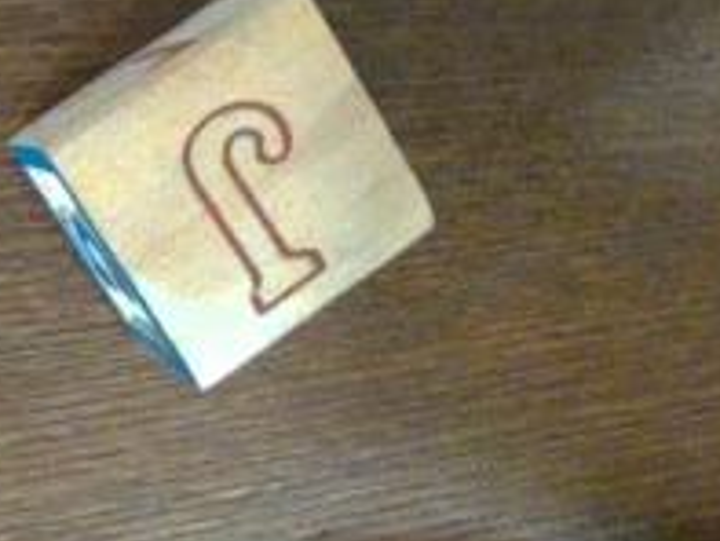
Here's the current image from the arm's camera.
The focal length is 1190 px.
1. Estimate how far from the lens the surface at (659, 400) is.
178 mm
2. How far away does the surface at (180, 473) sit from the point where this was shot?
151 mm
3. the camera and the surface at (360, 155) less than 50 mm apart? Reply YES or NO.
NO
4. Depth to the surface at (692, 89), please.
174 mm
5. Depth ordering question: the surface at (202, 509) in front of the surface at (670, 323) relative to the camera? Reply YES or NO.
YES
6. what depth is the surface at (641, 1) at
169 mm
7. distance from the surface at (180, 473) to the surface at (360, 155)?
52 mm
